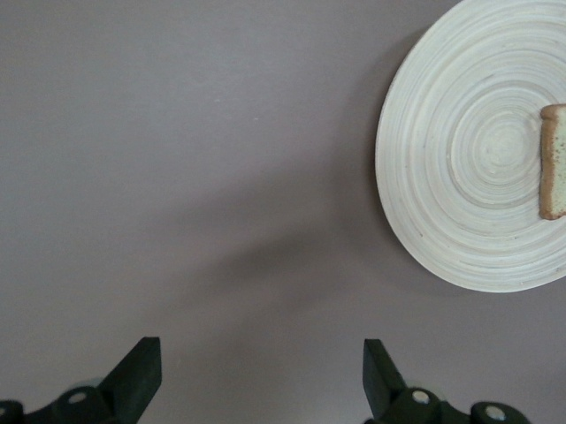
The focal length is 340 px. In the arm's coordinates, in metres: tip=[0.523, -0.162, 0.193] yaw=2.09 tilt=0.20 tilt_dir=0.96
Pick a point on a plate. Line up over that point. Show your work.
Plate: pixel (458, 145)
Where the gripper would land: (259, 226)
Offset right in the picture ~ 0.201 m
Offset up in the picture ~ 0.078 m
Picture right, in the arm's axes = (cos(yaw), sin(yaw)) = (cos(2.09), sin(2.09)) = (-0.496, 0.868)
Picture up, in the arm's axes = (-sin(yaw), cos(yaw)) = (-0.868, -0.496)
Move = offset right * picture right + offset up * picture up = 0.201 * (-0.496, 0.868) + 0.078 * (-0.868, -0.496) = (-0.167, 0.136) m
Target = tip + move = (0.523, -0.162) + (-0.167, 0.136) = (0.356, -0.026) m
Distance to move = sqrt((-0.167)**2 + 0.136**2) = 0.215 m
Lined up before the move (within 0.02 m)? 0.215 >= 0.02, so no
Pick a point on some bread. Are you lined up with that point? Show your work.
Bread: pixel (553, 134)
Where the gripper would land: (259, 226)
Offset right in the picture ~ 0.290 m
Offset up in the picture ~ 0.086 m
Picture right, in the arm's axes = (cos(yaw), sin(yaw)) = (cos(2.09), sin(2.09)) = (-0.496, 0.868)
Picture up, in the arm's axes = (-sin(yaw), cos(yaw)) = (-0.868, -0.496)
Move = offset right * picture right + offset up * picture up = 0.290 * (-0.496, 0.868) + 0.086 * (-0.868, -0.496) = (-0.218, 0.209) m
Target = tip + move = (0.523, -0.162) + (-0.218, 0.209) = (0.305, 0.047) m
Distance to move = sqrt((-0.218)**2 + 0.209**2) = 0.302 m
Lined up (within 0.02 m)? 0.302 >= 0.02, so no
